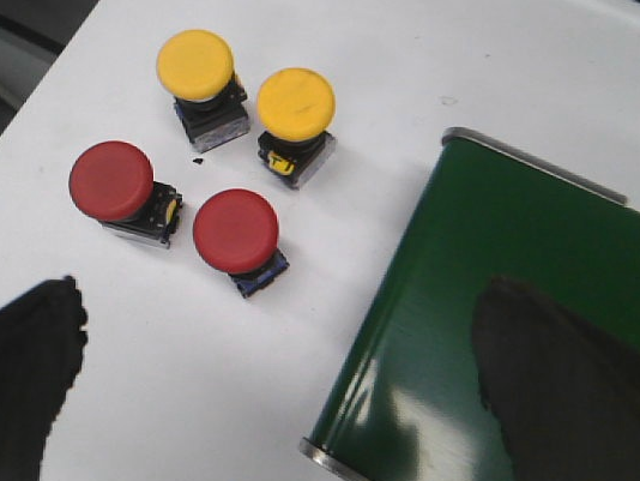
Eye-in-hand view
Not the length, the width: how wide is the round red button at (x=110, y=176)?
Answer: Approximately 3.8 cm.
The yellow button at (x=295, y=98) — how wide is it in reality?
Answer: Approximately 3.7 cm.
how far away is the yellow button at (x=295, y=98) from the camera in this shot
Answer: It's roughly 27.8 cm from the lens.
